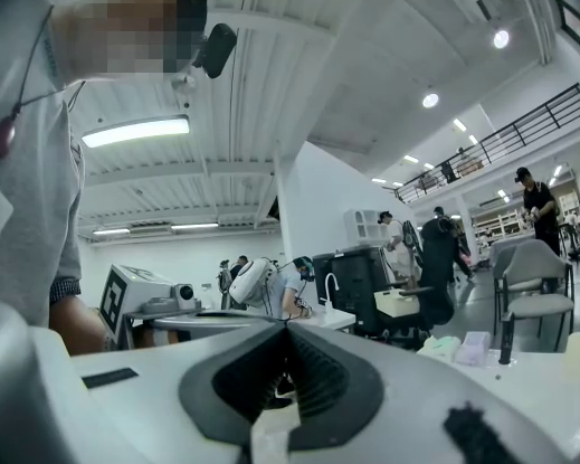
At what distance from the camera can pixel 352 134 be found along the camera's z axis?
599.6cm

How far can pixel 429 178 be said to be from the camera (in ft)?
16.977

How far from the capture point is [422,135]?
482.9cm

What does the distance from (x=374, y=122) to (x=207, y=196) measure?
6.212m

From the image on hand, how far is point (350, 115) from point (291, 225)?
5.496m

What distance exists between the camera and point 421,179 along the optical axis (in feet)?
17.791

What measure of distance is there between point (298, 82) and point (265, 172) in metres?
1.368

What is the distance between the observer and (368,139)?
6.210 metres

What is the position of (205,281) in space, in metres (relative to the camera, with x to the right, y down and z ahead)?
(-2.293, 1.312, 4.157)

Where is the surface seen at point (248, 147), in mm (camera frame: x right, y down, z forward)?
(-556, -1150, 2121)

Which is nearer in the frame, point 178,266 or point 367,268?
point 367,268

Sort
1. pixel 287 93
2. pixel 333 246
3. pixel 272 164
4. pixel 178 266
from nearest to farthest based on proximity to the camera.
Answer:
pixel 287 93 < pixel 272 164 < pixel 333 246 < pixel 178 266

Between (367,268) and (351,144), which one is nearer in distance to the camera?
(367,268)

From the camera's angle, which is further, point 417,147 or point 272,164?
point 417,147

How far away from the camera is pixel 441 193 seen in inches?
179.29

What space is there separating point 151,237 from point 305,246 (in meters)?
4.356

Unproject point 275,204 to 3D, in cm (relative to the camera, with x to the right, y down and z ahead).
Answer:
(-34.0, -65.7, 392.1)

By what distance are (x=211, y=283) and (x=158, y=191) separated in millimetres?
2673

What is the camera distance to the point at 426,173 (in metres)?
5.284

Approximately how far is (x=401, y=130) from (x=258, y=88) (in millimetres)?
6672

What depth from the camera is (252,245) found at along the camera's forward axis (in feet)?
15.677

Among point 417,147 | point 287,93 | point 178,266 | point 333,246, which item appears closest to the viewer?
point 287,93

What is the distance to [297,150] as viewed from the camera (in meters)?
1.992
